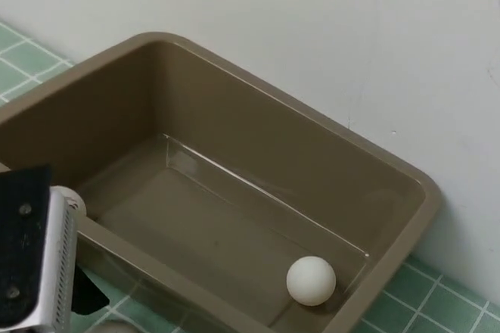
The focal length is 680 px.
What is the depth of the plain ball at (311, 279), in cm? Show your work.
Physical span ≈ 4.0 cm
Edges: (311, 256), (311, 306)
Span in pixels = 306 - 256 = 50 px
Depth = focal length · physical span / span in pixels = 680 · 4.0 / 50 = 54.4 cm
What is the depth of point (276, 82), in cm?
60.1
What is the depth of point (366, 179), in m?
0.588
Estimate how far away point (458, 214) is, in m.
0.591
